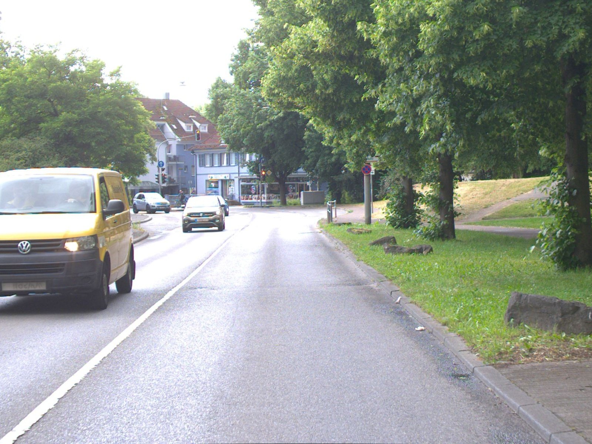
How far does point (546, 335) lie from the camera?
11.8 metres

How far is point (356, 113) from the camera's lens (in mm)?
30620

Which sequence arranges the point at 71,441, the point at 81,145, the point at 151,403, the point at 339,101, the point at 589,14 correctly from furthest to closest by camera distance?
the point at 81,145 > the point at 339,101 > the point at 589,14 > the point at 151,403 > the point at 71,441

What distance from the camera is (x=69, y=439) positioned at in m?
8.06

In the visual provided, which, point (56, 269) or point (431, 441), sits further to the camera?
point (56, 269)

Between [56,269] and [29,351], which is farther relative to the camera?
[56,269]

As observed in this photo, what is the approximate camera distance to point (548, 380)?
398 inches

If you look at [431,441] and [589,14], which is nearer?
[431,441]

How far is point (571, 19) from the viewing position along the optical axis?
16.1 metres

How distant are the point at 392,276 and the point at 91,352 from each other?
10105mm

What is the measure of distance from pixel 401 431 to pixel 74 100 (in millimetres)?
43001

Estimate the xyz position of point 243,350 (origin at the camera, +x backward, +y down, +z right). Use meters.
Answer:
(-12.58, 1.26, -0.52)

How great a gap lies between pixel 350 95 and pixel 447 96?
12.8 m

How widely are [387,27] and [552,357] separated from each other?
7.73 metres

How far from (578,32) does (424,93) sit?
3.31 metres

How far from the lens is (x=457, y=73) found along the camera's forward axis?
54.2 ft

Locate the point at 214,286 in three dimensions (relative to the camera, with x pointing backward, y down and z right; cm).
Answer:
(-2103, 107, -136)

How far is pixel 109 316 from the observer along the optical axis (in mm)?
16053

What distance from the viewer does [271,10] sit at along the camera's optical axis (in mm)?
33863

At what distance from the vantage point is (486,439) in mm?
8262

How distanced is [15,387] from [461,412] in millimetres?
3644

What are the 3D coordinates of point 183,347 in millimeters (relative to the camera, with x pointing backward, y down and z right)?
(-12957, 1271, -1152)

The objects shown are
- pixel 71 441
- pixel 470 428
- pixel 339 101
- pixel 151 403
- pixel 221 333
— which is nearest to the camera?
pixel 71 441
